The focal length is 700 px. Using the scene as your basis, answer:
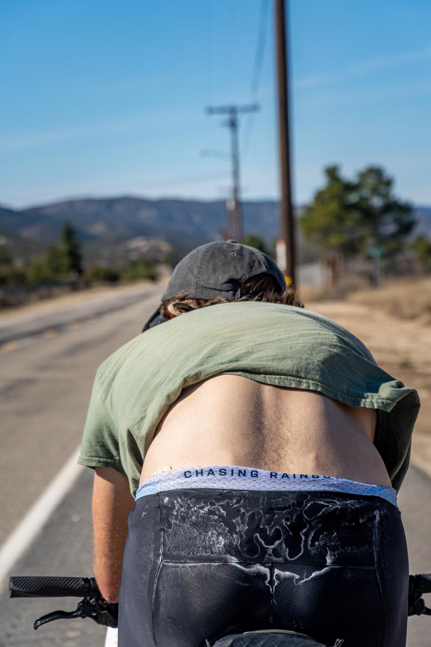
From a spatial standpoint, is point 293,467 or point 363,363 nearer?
point 293,467

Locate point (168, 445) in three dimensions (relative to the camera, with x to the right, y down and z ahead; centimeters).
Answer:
(-11, 29, 165)

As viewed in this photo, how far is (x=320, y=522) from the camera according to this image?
144 centimetres

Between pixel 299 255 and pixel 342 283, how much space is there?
2889 centimetres

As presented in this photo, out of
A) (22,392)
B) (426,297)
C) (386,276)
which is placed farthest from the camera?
(386,276)

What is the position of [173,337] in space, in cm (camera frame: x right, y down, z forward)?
(-11, 4, 188)

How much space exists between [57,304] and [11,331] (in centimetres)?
2605

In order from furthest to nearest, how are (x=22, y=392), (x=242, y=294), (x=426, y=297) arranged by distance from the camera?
(x=426, y=297) → (x=22, y=392) → (x=242, y=294)

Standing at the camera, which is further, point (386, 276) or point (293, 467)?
point (386, 276)

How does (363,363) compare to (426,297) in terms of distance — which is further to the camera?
(426,297)

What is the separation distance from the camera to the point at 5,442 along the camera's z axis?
25.2 feet

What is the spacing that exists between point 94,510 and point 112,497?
68 mm

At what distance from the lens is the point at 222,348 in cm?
175

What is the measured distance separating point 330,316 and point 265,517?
25.4m

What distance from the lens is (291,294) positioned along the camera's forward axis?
2270 mm

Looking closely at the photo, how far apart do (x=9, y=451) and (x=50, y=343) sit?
12365 millimetres

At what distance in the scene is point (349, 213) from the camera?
4794 centimetres

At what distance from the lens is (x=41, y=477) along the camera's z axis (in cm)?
639

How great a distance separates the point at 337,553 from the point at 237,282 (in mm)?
974

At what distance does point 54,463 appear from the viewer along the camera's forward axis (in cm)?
684

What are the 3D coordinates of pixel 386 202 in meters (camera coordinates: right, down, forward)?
(12.15, -8.62, 49.91)

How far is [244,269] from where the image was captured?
2.16 metres

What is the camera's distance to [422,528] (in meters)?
4.88
